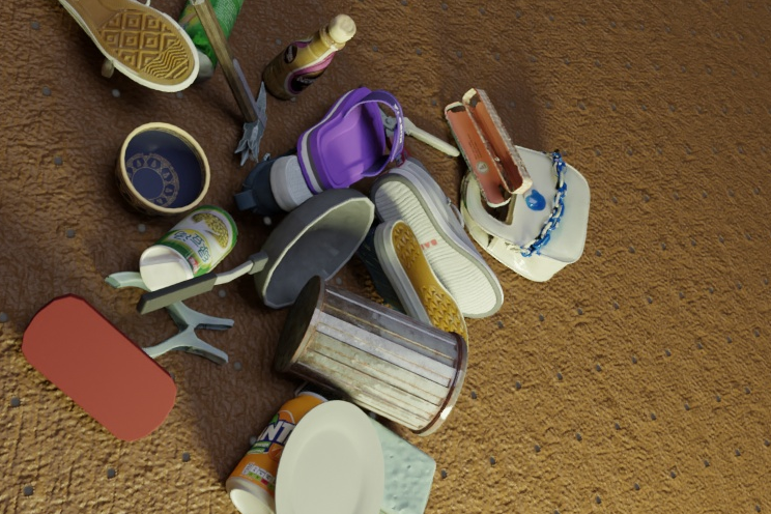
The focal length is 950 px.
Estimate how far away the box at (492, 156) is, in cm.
142.4
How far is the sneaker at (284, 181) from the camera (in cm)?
122.0
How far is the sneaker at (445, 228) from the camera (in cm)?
132.2
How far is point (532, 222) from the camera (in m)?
1.391
